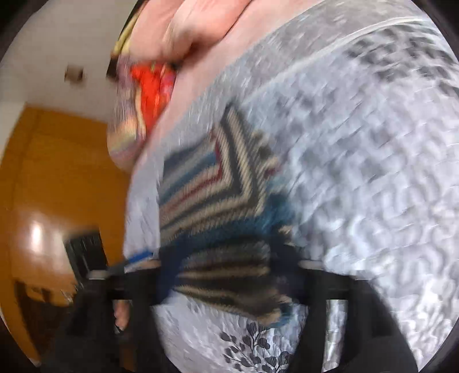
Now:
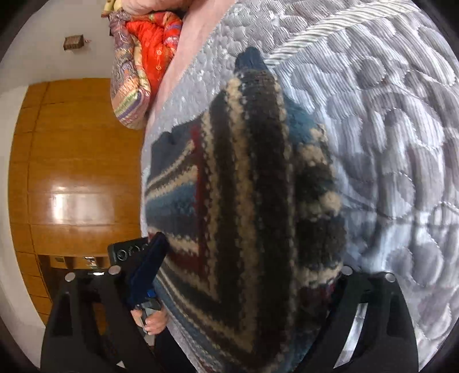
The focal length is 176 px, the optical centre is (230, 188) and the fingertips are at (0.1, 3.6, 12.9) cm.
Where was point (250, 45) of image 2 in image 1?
[232, 97]
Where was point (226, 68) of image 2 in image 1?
[216, 111]
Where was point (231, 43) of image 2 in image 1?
[221, 96]
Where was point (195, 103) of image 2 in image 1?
[193, 135]
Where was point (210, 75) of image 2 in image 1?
[206, 117]
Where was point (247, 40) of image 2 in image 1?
[230, 94]
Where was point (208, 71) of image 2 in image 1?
[204, 114]
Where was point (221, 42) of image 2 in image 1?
[214, 95]
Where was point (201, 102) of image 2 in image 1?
[198, 135]
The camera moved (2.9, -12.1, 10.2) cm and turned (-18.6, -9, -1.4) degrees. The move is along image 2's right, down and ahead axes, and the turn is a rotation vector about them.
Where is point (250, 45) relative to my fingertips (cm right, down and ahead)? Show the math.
Match in image 1: (232, 97)
Lens distortion: too large to triangulate
Estimated depth: about 12.4 cm
Right of the camera: about 1.8 cm
Down from the camera: about -13.3 cm
Offset = (right, down, depth) - fingertips = (1.8, -13.3, 12.4) - (0.1, 3.6, 12.9) = (1.7, -16.9, -0.5) cm
Between the fingers? no
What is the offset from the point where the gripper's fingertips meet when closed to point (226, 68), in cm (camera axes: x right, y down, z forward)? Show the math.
Match in image 1: (216, 111)
Lens distortion: too large to triangulate
Estimated depth: about 16.0 cm
Right of the camera: about -0.4 cm
Down from the camera: about -13.1 cm
Offset = (right, down, depth) - fingertips = (-0.4, -13.1, 16.0) - (0.1, 3.6, 12.9) = (-0.5, -16.7, 3.1) cm
Between the fingers? no
